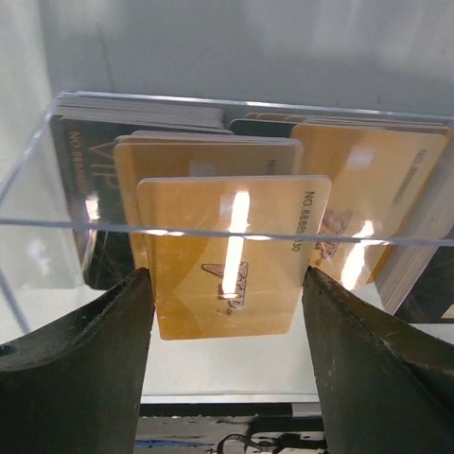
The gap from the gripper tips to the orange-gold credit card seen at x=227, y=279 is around 0.7 centimetres.
